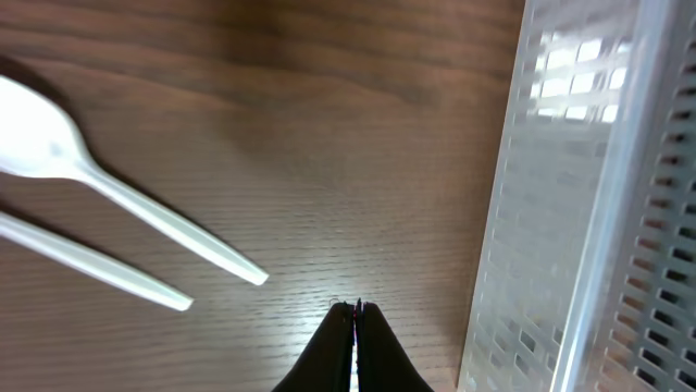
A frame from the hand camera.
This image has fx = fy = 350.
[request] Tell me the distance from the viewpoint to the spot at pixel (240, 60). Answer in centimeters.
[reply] 17.2 centimeters.
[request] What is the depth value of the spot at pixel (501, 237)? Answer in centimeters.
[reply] 21.0 centimeters.
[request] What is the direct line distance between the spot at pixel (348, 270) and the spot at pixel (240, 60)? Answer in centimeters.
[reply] 12.6 centimeters.
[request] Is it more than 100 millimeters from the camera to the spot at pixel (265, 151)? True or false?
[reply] True.
